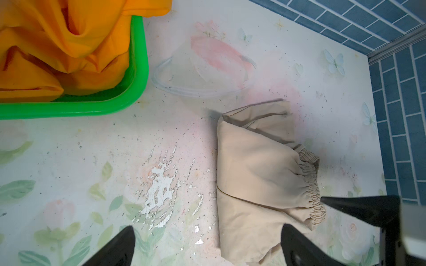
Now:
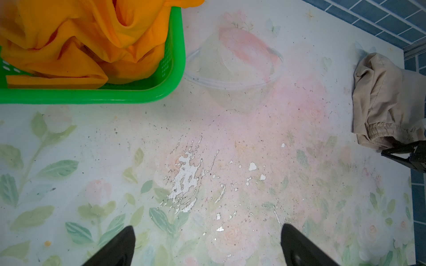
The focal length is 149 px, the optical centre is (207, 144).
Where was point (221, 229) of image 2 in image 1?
[201, 241]
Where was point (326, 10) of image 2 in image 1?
[295, 21]
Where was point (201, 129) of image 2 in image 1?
[175, 138]
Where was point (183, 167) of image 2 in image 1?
[157, 179]
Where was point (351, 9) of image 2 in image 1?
[317, 19]
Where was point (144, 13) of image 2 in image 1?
[98, 22]
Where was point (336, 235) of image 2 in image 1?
[319, 236]
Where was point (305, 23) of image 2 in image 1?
[276, 32]
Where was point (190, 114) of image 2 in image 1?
[163, 124]
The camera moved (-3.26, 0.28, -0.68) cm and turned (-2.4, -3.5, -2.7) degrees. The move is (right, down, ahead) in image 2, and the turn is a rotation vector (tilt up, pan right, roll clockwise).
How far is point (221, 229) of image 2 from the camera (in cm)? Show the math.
Match in image 1: (201, 241)
Lens distortion: small, but non-square pixels can throw off triangulation
Depth ≈ 31.1 cm
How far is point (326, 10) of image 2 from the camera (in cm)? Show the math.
Match in image 1: (295, 21)
Lens distortion: small, but non-square pixels can throw off triangulation
Depth ≈ 47.6 cm
